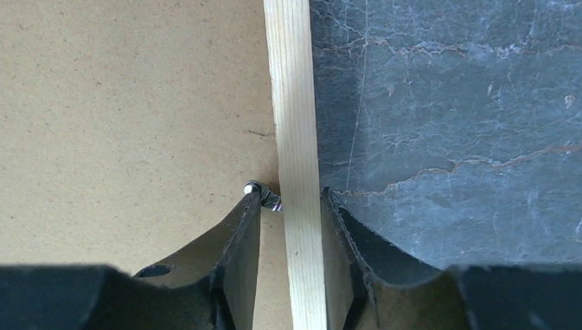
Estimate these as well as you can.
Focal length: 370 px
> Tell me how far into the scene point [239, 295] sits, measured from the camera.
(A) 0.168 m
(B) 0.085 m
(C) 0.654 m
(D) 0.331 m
B
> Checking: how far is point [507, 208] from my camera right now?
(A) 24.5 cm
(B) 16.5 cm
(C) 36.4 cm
B
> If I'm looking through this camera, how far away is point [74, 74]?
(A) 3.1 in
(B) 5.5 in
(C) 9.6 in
B
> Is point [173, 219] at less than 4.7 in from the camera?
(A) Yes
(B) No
B
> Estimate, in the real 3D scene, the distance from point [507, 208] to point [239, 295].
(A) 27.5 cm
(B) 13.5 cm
B
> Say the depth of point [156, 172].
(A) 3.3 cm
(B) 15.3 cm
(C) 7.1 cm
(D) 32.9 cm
B
